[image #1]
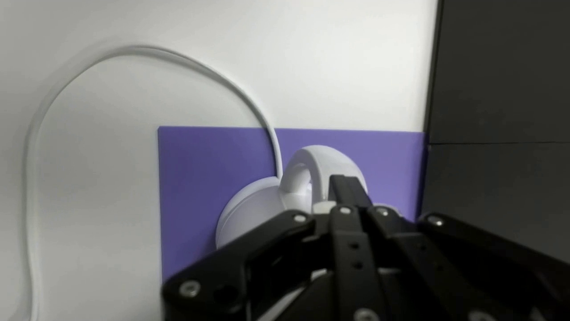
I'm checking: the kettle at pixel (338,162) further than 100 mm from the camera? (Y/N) Y
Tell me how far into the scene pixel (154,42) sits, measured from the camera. approx. 305 mm
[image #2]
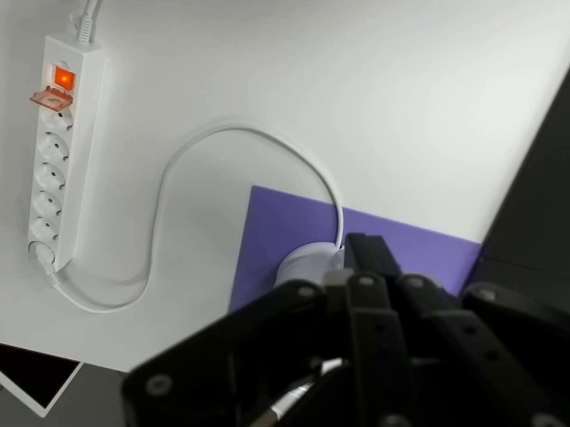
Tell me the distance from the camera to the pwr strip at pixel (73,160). approx. 539 mm
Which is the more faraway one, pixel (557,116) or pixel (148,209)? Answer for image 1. pixel (557,116)
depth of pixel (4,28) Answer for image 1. approx. 282 mm
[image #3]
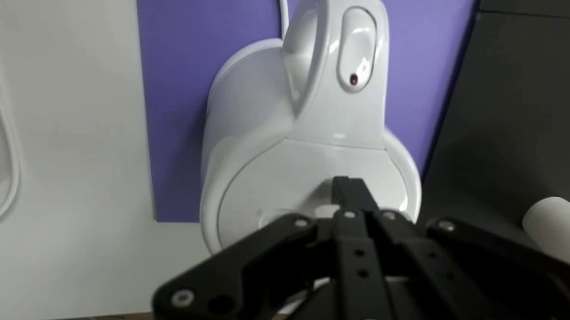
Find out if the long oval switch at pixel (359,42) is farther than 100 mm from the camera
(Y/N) Y
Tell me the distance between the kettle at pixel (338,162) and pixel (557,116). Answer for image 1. approx. 359 mm
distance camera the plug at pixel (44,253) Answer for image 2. approx. 599 mm
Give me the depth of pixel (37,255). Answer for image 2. approx. 598 mm
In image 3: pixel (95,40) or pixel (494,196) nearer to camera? pixel (95,40)
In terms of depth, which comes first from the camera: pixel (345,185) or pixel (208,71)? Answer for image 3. pixel (345,185)
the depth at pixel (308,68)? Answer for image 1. approx. 337 mm
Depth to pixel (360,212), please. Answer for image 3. approx. 130 mm
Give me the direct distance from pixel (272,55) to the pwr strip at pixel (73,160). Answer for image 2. approx. 278 mm
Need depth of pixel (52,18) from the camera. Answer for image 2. approx. 491 mm
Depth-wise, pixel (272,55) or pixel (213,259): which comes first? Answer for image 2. pixel (272,55)
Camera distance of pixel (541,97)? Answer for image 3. approx. 367 mm
